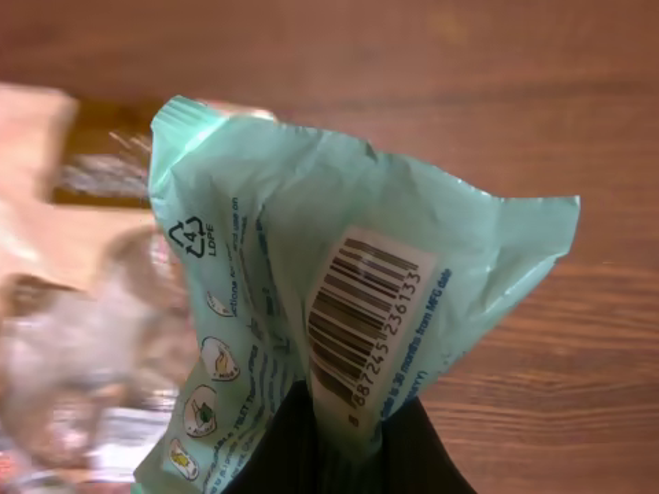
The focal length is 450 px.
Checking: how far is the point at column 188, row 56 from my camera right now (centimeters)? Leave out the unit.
26
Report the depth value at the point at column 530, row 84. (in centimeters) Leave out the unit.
27
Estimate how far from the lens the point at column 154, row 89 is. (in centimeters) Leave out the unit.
26
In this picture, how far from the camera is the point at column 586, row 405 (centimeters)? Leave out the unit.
27
